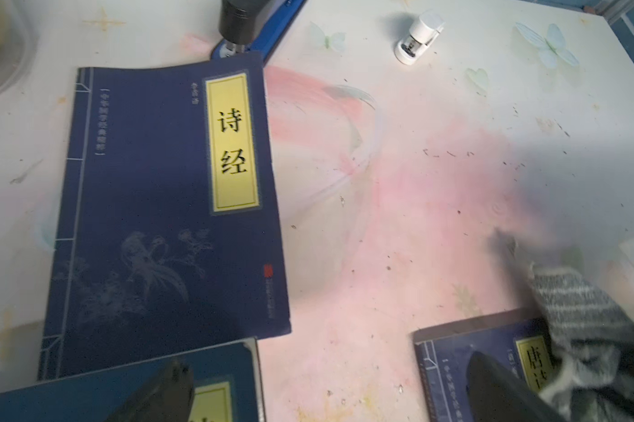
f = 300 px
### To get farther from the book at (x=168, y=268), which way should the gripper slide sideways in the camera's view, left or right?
right

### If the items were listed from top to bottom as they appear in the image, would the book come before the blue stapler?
no

